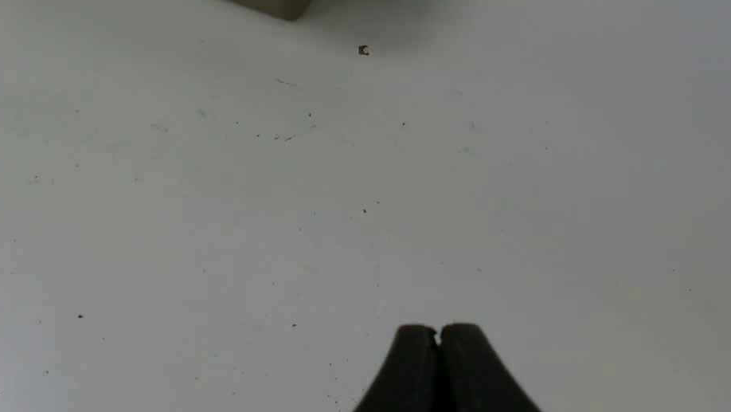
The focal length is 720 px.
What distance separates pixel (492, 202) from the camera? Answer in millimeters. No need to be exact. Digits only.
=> 476
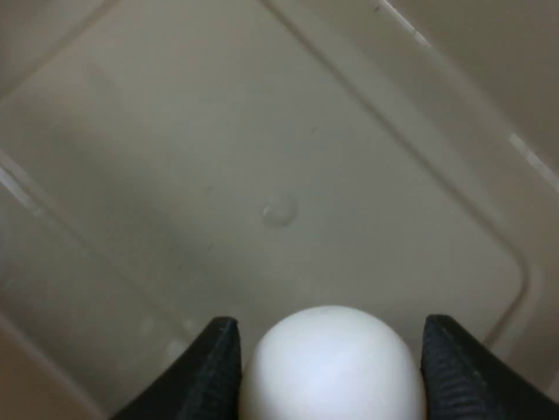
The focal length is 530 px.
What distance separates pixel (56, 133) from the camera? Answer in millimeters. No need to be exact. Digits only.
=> 170
